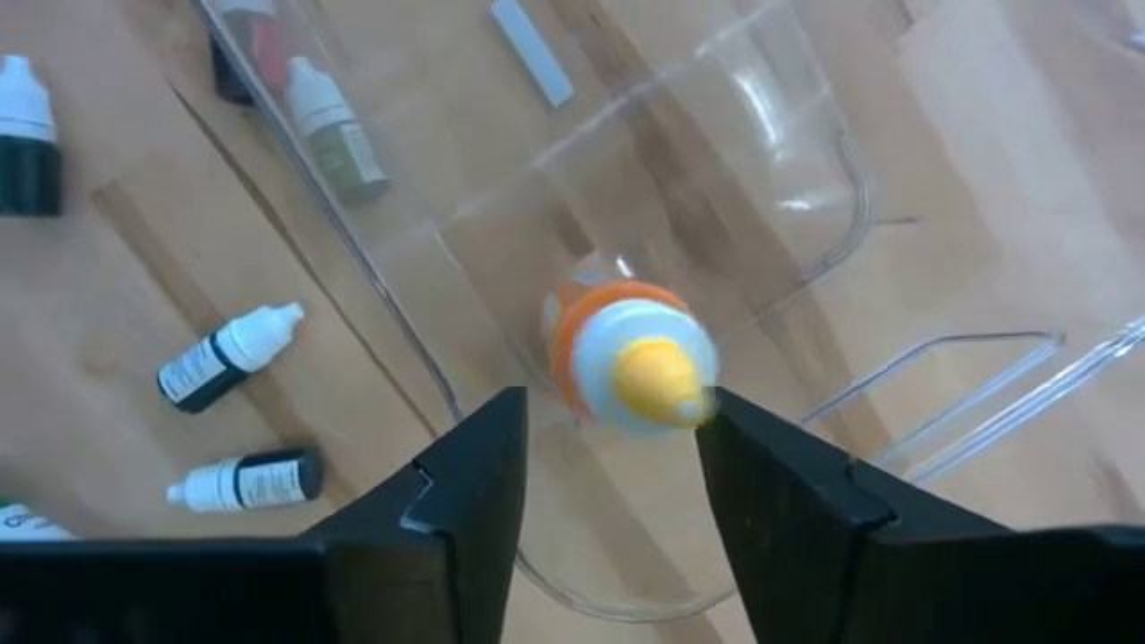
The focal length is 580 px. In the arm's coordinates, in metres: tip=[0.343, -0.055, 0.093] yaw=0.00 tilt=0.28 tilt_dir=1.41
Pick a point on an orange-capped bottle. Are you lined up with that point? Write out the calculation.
Orange-capped bottle: pixel (630, 364)
Spot straight below the gripper: (626, 420)
Gap right in the image ~ 0.000 m
Gap up in the image ~ 0.012 m
Image right, in the arm's axes = (cos(yaw), sin(yaw)) = (cos(0.00), sin(0.00)) = (1.000, 0.000)
Image up, in the arm's axes = (-sin(yaw), cos(yaw)) = (0.000, 1.000)
Move = gap right * image right + gap up * image up = 0.000 * (1.000, 0.000) + 0.012 * (0.000, 1.000) = (0.000, 0.012) m
New position = tip + move = (0.343, -0.055) + (0.000, 0.012) = (0.343, -0.043) m
Distance to move = sqrt(0.000**2 + 0.012**2) = 0.012 m
Lined up (within 0.02 m)? 0.012 < 0.02, so yes
